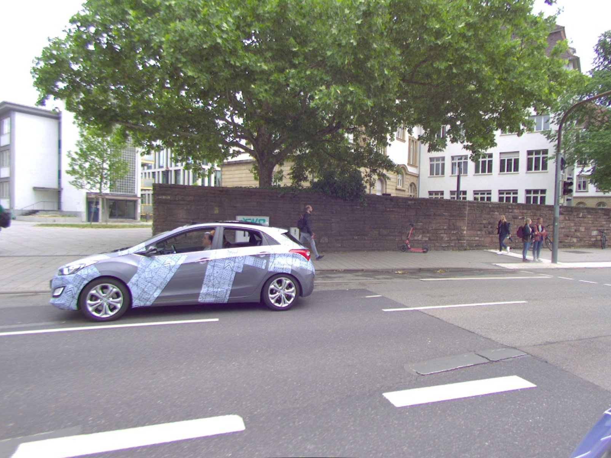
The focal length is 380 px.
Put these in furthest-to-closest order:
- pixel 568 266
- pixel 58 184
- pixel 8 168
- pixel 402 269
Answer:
1. pixel 58 184
2. pixel 8 168
3. pixel 568 266
4. pixel 402 269

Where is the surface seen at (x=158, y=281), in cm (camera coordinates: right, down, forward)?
(-223, 76, 579)

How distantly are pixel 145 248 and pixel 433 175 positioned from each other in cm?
3808

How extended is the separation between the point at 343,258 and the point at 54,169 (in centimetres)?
4122

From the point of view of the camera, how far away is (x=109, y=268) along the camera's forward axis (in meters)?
5.60

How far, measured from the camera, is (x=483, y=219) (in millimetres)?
17984

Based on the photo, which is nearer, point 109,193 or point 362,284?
point 362,284

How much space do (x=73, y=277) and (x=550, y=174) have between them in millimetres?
37955

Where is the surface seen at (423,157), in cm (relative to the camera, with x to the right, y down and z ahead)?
(1271, -749, 4059)

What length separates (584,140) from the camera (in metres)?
26.1

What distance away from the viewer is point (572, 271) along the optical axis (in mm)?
12222

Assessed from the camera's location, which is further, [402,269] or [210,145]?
[210,145]

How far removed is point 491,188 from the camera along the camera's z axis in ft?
120

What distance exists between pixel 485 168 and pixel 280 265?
129 ft

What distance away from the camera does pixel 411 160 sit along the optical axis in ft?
131

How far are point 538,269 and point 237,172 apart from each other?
93.5ft

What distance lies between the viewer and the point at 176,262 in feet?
19.3

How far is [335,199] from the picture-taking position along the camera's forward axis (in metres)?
15.1

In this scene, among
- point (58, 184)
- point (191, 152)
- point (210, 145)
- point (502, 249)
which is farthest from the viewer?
point (58, 184)

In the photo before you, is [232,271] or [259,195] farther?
[259,195]

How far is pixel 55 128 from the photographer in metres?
41.8

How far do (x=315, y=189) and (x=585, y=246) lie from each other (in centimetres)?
1653

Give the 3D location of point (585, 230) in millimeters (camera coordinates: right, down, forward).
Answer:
(15700, 79, 20947)
